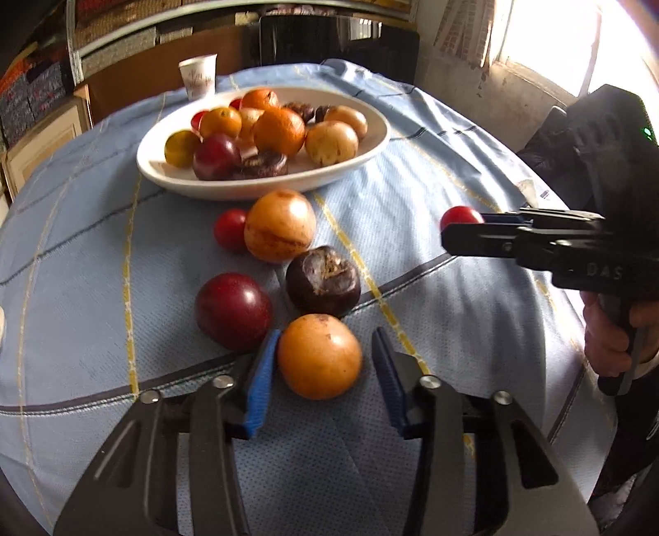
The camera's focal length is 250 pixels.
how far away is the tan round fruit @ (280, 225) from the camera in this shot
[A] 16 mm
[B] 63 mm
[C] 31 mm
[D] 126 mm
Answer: D
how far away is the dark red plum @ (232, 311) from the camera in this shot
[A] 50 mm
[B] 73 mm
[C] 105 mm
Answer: C
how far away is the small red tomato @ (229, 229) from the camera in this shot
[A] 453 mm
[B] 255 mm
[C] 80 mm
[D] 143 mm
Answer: D
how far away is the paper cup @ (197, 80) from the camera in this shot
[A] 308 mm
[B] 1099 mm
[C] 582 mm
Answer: A
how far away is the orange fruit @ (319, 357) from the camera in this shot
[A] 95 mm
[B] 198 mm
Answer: A
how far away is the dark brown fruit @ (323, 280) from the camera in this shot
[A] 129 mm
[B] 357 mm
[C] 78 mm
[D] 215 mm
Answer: A
